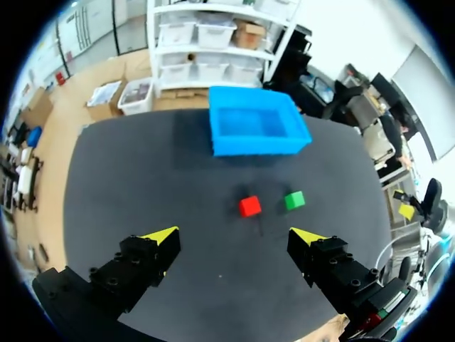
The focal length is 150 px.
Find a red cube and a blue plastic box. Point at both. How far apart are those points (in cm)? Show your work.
Red cube: pixel (250, 206), depth ≈ 26.8 cm
Blue plastic box: pixel (253, 121), depth ≈ 38.7 cm
Gap in the image plane ≈ 20.3 cm
Depth gap = 38.7 − 26.8 = 11.9 cm
Straight-line distance = √(gap in the image plane² + depth gap²) = √(20.3² + 11.9²) = 23.5 cm
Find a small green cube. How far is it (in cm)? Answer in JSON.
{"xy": [294, 199], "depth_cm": 29.4}
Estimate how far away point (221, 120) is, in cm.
36.5
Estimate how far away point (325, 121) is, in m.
0.49
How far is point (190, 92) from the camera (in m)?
1.30
